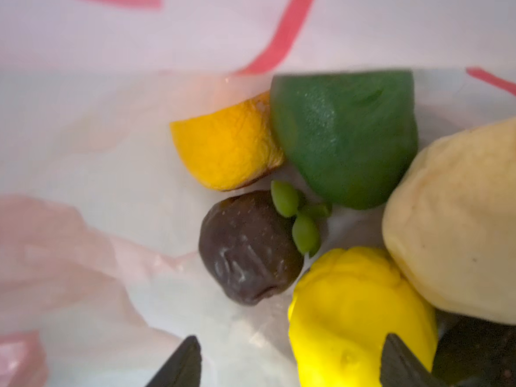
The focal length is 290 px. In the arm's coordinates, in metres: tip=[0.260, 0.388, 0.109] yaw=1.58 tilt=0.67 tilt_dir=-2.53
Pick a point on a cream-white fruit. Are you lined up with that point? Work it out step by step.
Cream-white fruit: at (509, 205)
Going straight down, the gripper lands at: (317, 317)
Offset right in the image ≈ 0.066 m
Offset up in the image ≈ 0.042 m
Image right, in the arm's axes = (cos(yaw), sin(yaw)) = (cos(1.58), sin(1.58)) = (-0.009, 1.000)
Image up, in the arm's axes = (-sin(yaw), cos(yaw)) = (-1.000, -0.009)
Move = offset right × image right + offset up × image up = 0.066 × (-0.009, 1.000) + 0.042 × (-1.000, -0.009) = (-0.043, 0.066) m
Target = tip + move = (0.260, 0.388) + (-0.043, 0.066) = (0.217, 0.454) m
Distance to move = √((-0.043)² + 0.066²) = 0.079 m
Lined up (within 0.02 m)? 0.079 ≥ 0.02, so no
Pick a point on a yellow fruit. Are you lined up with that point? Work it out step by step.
Yellow fruit: at (226, 147)
Going straight down, the gripper lands at: (317, 317)
Offset right in the image ≈ -0.045 m
Offset up in the image ≈ 0.069 m
Image right, in the arm's axes = (cos(yaw), sin(yaw)) = (cos(1.58), sin(1.58)) = (-0.009, 1.000)
Image up, in the arm's axes = (-sin(yaw), cos(yaw)) = (-1.000, -0.009)
Move = offset right × image right + offset up × image up = -0.045 × (-0.009, 1.000) + 0.069 × (-1.000, -0.009) = (-0.069, -0.046) m
Target = tip + move = (0.260, 0.388) + (-0.069, -0.046) = (0.191, 0.342) m
Distance to move = √((-0.069)² + (-0.046)²) = 0.083 m
Lined up (within 0.02 m)? 0.083 ≥ 0.02, so no
